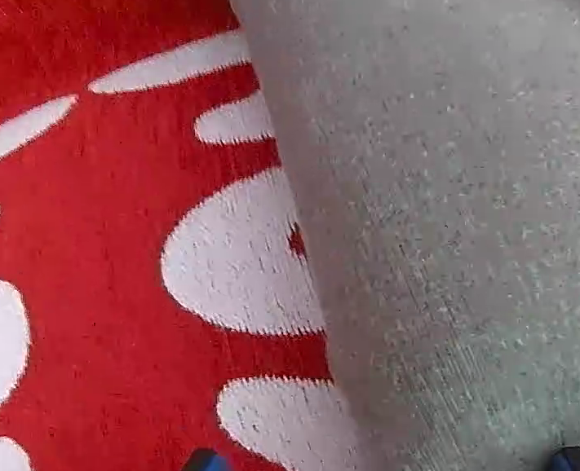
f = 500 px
Input: Estimate the distance from the camera to the point at (538,453).
Output: 3.4 inches
Input: Estimate the distance from the camera to the point at (345,89).
Output: 5.2 inches
Input: Estimate the distance from the camera to the point at (19,439).
Output: 5.7 inches
Input: Estimate the distance from the camera to the point at (12,82).
Output: 8.5 inches
Input: Estimate the distance from the camera to the point at (380,90).
Output: 5.1 inches
